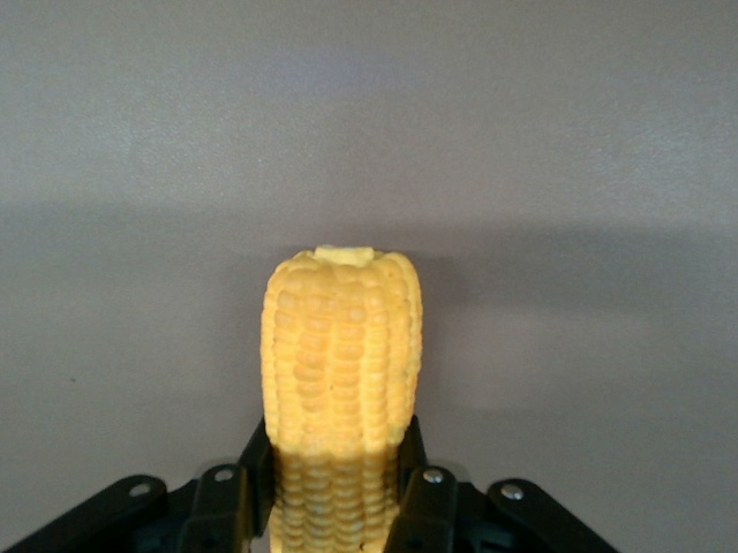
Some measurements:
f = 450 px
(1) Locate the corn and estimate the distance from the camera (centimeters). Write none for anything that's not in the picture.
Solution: 343,380, 12.1 centimeters
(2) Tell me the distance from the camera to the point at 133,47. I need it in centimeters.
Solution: 15.0 centimeters
